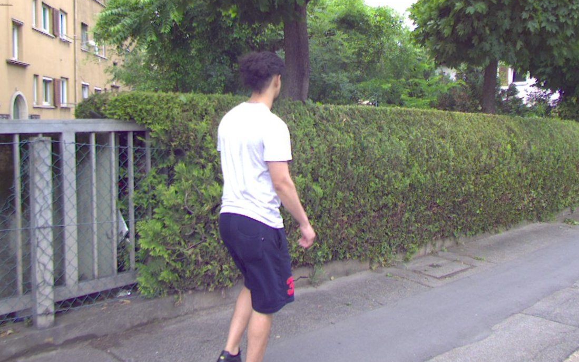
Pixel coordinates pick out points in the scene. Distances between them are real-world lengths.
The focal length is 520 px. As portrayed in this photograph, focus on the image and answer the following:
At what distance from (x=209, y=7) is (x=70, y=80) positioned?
2179cm

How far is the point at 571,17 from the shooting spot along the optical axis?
22.8 feet

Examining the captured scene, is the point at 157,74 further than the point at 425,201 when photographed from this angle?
Yes

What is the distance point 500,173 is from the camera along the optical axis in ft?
23.0

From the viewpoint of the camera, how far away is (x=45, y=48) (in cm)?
2069

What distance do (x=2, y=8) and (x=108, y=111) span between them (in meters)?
16.5

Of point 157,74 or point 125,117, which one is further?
point 157,74

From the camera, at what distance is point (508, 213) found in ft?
24.8

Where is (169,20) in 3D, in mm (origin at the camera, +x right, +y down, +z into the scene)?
(-2643, -3407, 11188)

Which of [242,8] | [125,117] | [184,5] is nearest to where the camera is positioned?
[125,117]

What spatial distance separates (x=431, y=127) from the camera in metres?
5.90

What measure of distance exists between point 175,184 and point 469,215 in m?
4.30

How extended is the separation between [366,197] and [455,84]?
9.10 meters

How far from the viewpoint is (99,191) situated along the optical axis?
3.55 m

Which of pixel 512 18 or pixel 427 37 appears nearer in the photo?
pixel 512 18

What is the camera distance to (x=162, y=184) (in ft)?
11.9

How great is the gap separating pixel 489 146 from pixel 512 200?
1.14 metres

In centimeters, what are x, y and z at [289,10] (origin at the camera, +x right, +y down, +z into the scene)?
(0, -144, 450)

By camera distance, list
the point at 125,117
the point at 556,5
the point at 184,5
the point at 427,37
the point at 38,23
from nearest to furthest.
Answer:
the point at 125,117
the point at 184,5
the point at 556,5
the point at 427,37
the point at 38,23

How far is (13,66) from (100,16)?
7369mm

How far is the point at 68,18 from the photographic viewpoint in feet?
77.6

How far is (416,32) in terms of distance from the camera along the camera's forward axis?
334 inches

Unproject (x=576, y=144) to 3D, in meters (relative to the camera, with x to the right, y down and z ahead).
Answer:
(4.84, -0.62, 9.10)
